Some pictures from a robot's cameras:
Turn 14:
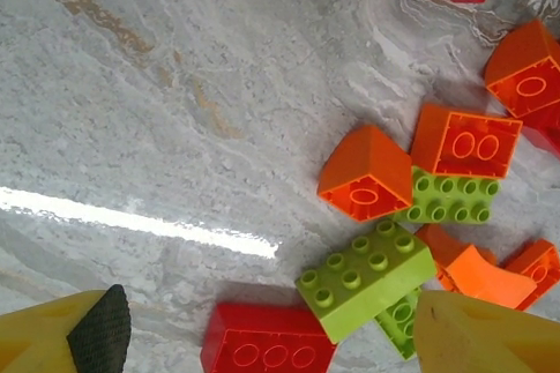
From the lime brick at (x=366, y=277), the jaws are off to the left as seen in the photo.
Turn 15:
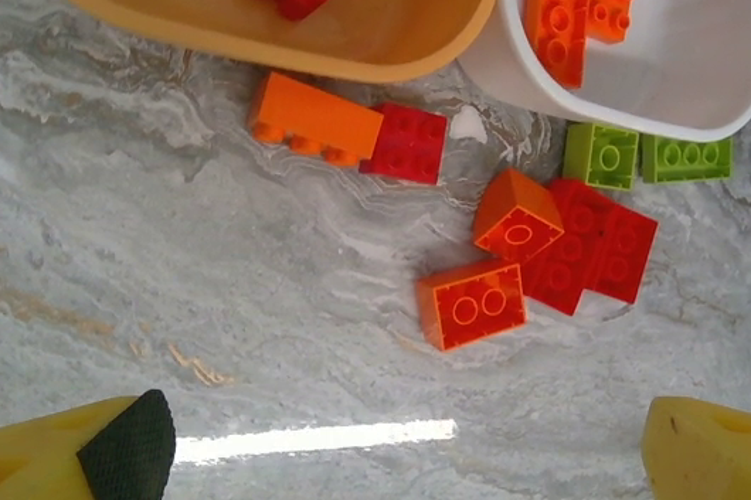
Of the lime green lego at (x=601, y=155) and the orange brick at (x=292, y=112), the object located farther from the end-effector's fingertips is the lime green lego.
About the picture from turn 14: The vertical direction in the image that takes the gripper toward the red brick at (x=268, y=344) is down.
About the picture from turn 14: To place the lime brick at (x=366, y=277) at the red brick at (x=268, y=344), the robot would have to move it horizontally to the left in the image.
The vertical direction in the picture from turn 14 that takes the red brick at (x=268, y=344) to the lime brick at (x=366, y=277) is up.
